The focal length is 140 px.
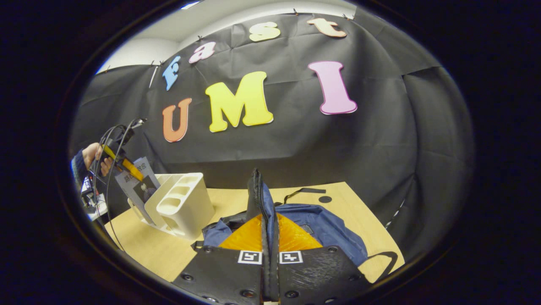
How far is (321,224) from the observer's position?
1.117 ft

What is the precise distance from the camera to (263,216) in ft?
0.430

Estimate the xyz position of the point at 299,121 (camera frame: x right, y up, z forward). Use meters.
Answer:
(0.134, 0.212, 0.551)

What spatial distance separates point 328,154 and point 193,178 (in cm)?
56.9

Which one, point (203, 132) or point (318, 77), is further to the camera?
point (203, 132)

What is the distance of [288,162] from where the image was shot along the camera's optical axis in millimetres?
626

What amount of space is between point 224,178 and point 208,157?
16.7 centimetres

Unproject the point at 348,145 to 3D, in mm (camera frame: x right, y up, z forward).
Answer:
(355, 99, 537)

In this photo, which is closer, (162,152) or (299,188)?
(299,188)

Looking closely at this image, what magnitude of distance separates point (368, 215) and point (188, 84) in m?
1.246

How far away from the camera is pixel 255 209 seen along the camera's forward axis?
0.491 ft

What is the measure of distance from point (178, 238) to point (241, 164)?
0.490m

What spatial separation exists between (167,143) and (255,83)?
2.487ft

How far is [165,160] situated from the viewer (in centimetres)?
84.4

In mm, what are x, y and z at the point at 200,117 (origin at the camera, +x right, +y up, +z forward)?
(-394, 318, 691)

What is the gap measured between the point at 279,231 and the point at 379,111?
667mm

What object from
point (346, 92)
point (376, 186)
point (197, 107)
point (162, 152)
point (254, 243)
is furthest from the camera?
point (162, 152)

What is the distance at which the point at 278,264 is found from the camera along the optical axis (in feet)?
0.192

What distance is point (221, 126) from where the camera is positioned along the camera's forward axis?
670mm

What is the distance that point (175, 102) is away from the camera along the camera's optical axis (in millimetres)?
723

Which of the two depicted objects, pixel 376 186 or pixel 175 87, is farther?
pixel 175 87

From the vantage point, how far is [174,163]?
819 mm

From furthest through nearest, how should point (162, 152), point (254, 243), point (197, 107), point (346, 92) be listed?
point (162, 152) → point (197, 107) → point (346, 92) → point (254, 243)
